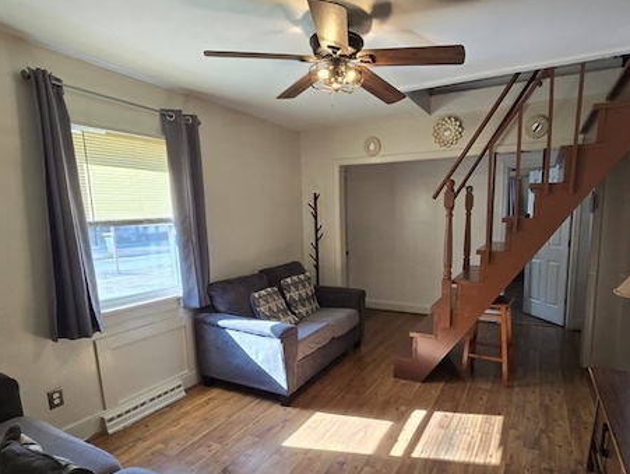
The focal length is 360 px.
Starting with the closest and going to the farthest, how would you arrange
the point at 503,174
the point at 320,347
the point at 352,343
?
the point at 320,347 → the point at 352,343 → the point at 503,174

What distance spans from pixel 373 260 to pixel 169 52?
379 centimetres

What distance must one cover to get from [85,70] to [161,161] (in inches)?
27.6

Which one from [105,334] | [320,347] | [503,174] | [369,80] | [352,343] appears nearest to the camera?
[369,80]

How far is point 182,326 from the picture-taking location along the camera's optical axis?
10.3ft

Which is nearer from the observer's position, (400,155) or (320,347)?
(320,347)

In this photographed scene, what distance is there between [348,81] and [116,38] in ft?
4.44

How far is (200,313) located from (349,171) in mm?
3248

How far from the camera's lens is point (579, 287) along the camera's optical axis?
13.0 ft

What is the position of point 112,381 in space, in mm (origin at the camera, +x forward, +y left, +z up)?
(2620, 1396, -1027)

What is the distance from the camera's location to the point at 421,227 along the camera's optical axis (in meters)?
5.05

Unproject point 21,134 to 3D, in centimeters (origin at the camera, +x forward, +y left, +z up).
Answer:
(232, 163, 55)

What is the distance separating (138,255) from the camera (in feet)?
9.61

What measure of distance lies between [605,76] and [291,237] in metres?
3.44

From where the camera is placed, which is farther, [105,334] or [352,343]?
[352,343]

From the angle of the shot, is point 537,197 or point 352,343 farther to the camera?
point 352,343

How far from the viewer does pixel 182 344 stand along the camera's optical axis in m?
3.12

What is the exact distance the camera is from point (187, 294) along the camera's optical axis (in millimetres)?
3109

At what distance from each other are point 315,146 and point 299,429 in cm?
327

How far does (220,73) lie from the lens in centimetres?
282

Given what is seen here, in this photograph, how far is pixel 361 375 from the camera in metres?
3.21

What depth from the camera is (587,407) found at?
7.80 feet

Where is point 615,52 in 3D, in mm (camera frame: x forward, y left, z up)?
(2350, -2009, 1214)
